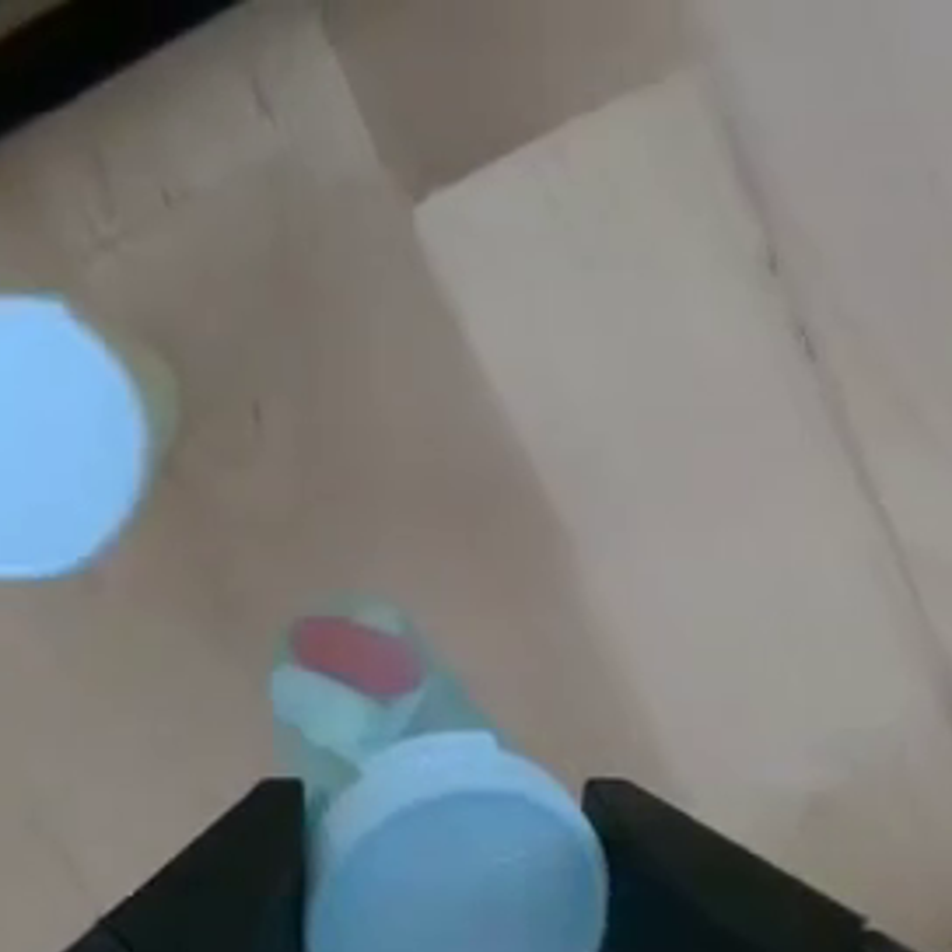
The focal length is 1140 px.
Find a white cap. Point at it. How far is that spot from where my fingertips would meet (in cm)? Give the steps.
Where the fingertips would meet: pixel (465, 818), depth ≈ 10.9 cm
White cap: pixel (1, 400), depth ≈ 10.4 cm
Forward = object depth - fingertip depth = 10.4 - 10.9 = -0.5 cm
Right of the fingertips ≈ -4.3 cm
Down from the fingertips ≈ -3.9 cm
Distance = √(forward² + right² + down²) = √((-0.5)² + (-4.3)² + (-3.9)²) = 5.8 cm
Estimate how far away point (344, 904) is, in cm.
8.9
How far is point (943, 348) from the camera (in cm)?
16.8
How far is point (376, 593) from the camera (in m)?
0.173
